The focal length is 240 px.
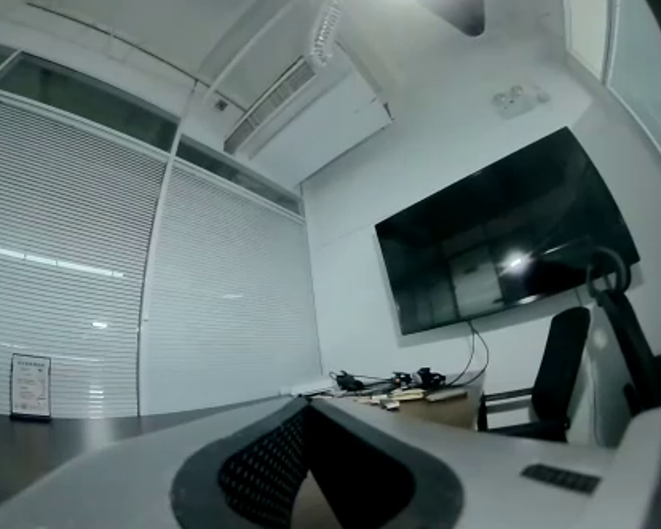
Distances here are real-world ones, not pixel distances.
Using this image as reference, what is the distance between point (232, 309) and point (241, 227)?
59.5 centimetres

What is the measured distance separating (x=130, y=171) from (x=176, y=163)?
1.026 feet

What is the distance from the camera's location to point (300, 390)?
1254mm

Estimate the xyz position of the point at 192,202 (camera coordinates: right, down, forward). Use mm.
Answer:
(-853, -401, 1344)

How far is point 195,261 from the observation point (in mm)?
1245

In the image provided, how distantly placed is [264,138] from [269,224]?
0.699 metres

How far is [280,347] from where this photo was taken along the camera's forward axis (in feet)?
5.033

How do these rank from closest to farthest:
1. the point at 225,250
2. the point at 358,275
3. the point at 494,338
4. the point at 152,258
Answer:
the point at 152,258 < the point at 494,338 < the point at 225,250 < the point at 358,275

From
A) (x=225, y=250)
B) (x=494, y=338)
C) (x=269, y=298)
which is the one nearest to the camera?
(x=494, y=338)

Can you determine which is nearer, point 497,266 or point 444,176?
point 497,266

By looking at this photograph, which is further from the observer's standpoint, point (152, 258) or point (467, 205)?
point (467, 205)

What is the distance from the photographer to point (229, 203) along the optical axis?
158.3 cm

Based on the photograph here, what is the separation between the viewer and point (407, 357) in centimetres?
143.6

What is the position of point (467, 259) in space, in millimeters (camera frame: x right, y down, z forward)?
(698, -30, 1164)

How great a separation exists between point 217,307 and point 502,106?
2323 millimetres

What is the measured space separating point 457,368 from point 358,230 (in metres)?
1.188

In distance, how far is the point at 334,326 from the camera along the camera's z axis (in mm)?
1815

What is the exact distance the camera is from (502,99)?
138.3cm

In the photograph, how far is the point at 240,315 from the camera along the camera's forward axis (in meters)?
1.371

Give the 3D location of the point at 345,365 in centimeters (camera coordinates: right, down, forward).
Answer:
(11.9, 73.6, 167.9)

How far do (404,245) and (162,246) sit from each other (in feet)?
4.468

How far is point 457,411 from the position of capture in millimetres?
606
